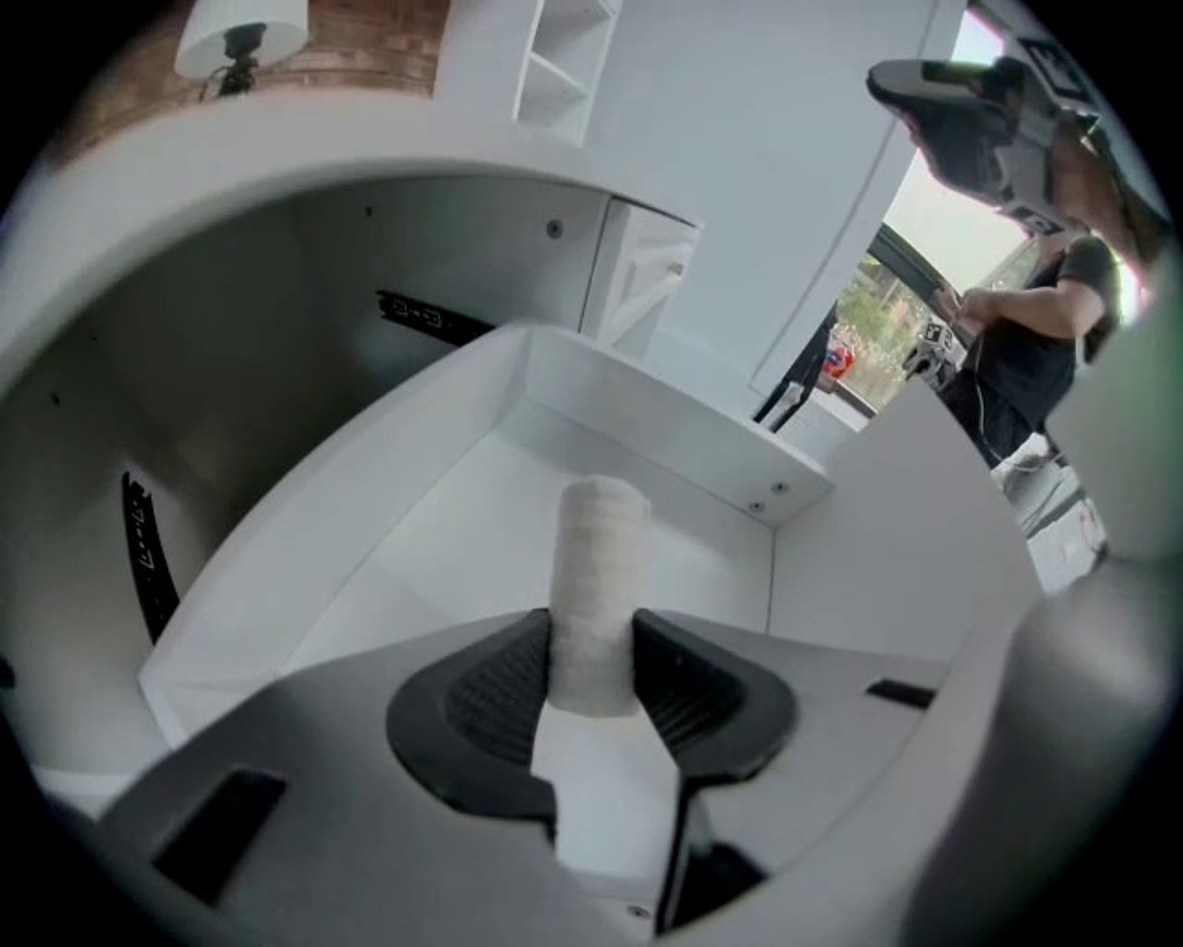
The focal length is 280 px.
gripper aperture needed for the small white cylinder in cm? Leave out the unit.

3.4

